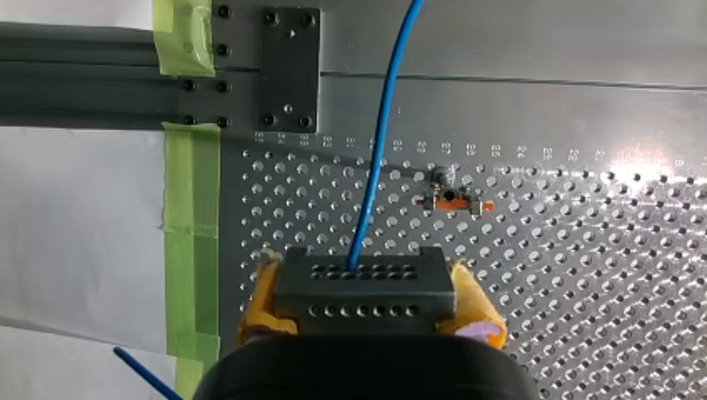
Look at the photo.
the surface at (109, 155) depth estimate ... 45.3 centimeters.
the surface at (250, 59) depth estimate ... 42.2 centimeters.
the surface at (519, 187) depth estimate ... 41.2 centimeters.
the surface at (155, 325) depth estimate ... 47.3 centimeters.
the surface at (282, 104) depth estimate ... 42.1 centimeters.
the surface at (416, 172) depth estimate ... 42.1 centimeters.
